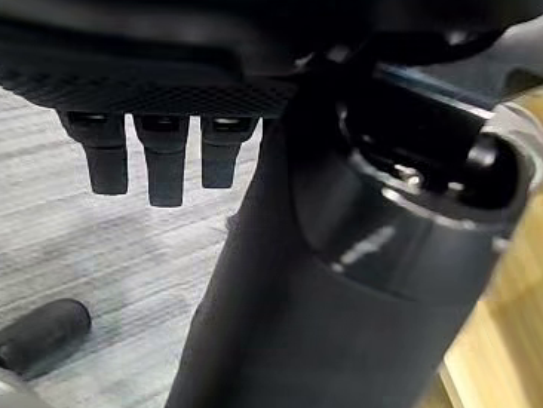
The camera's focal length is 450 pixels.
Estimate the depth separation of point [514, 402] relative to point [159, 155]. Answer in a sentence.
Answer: The additional distance from the camera to point [514, 402], beyond point [159, 155], is 8.9 inches.
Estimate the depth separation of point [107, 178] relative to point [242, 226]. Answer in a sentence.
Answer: The additional distance from the camera to point [107, 178], beyond point [242, 226], is 3.9 inches.
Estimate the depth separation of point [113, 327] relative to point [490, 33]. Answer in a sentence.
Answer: The additional distance from the camera to point [113, 327], beyond point [490, 33], is 18.1 inches.
